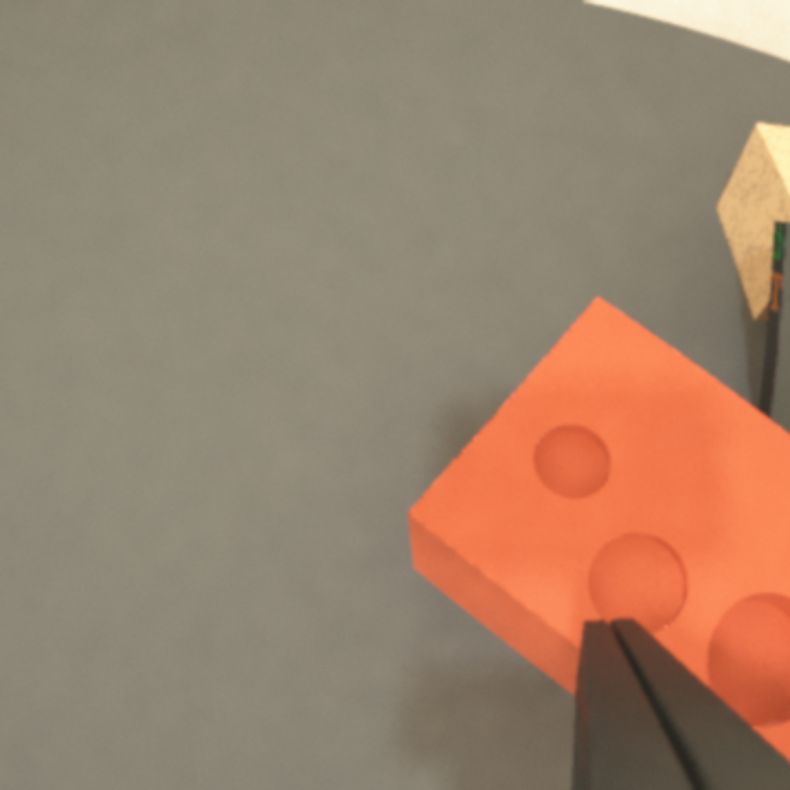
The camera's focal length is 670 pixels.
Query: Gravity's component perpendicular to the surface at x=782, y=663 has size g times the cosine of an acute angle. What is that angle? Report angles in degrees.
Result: Approx. 0 degrees.
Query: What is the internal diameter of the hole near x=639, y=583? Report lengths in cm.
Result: Approx. 2cm.
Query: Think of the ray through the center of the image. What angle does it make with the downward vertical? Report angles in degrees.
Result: Approx. 27 degrees.
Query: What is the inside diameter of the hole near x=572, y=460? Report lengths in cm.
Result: Approx. 2cm.
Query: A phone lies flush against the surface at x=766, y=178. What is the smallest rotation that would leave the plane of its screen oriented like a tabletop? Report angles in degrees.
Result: Approx. 89 degrees.
